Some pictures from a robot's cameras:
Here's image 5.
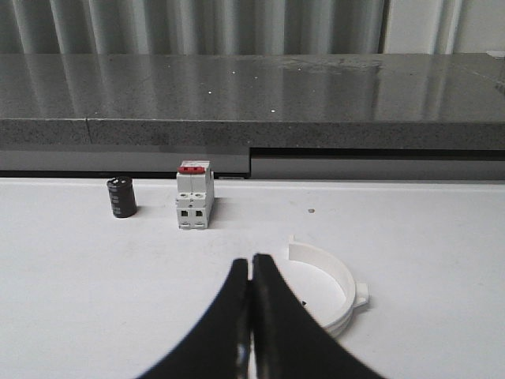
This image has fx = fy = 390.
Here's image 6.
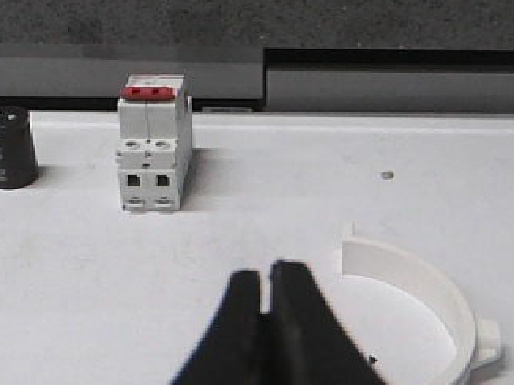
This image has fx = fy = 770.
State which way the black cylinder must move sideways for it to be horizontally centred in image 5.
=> right
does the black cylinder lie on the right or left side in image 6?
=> left
